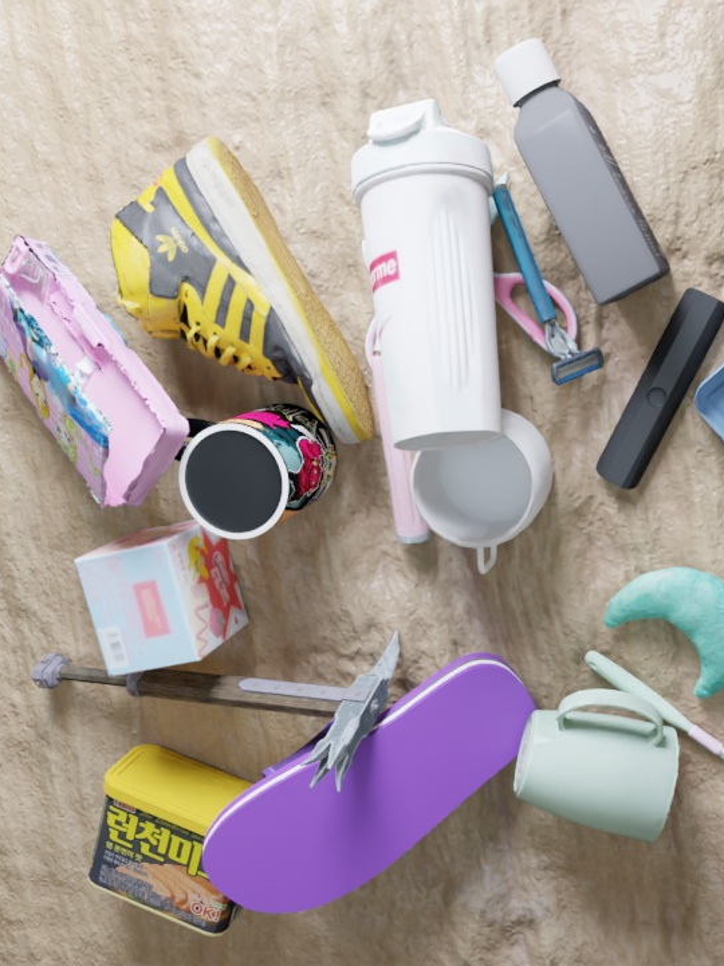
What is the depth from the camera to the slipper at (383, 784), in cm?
93.9
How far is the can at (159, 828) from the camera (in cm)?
98.9
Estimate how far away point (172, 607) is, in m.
0.893
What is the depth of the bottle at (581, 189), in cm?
80.7
